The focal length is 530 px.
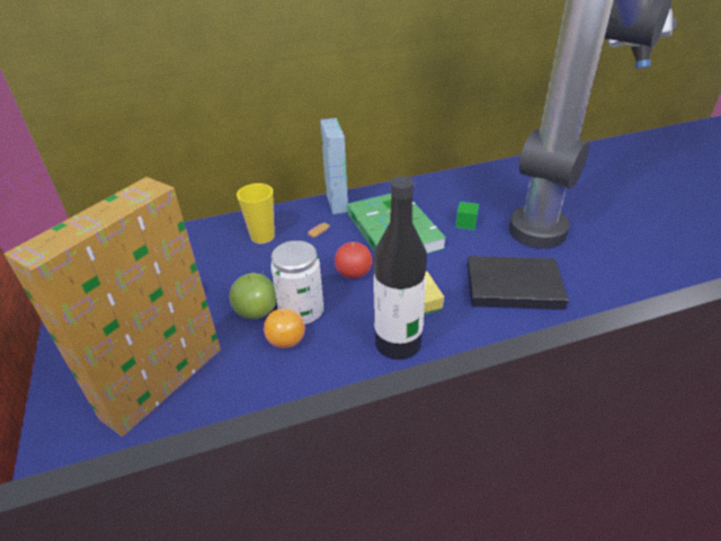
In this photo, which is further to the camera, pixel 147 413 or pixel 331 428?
pixel 147 413

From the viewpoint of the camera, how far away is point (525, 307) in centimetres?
92.7

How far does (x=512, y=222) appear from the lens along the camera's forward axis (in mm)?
1078

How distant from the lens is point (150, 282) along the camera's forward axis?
0.701 m

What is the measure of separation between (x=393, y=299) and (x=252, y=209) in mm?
405

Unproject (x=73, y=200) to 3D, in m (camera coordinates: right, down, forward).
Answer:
(-0.687, -0.169, 1.280)

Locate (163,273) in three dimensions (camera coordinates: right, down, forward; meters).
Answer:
(-0.264, 0.004, 0.716)

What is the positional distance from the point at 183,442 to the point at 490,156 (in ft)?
4.666

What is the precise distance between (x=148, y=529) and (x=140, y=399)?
406 millimetres

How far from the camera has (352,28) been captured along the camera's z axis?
4.091ft

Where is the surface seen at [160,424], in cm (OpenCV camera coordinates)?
(-28.8, 22.2, 76.9)

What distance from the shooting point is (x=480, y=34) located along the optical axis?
1.358 metres

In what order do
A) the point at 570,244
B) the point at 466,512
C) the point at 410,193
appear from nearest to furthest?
the point at 466,512 → the point at 410,193 → the point at 570,244

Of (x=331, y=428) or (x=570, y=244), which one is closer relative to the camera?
(x=331, y=428)

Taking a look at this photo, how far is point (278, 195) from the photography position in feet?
4.765

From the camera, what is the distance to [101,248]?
62.2 centimetres

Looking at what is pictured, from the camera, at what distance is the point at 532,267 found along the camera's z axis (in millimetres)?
976

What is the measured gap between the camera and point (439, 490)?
1.642 ft

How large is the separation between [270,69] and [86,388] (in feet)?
2.739

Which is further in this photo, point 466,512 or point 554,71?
point 554,71

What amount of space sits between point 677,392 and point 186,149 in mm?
1137

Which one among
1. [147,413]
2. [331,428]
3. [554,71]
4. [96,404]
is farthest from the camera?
[554,71]

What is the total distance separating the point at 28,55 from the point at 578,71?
1047 millimetres
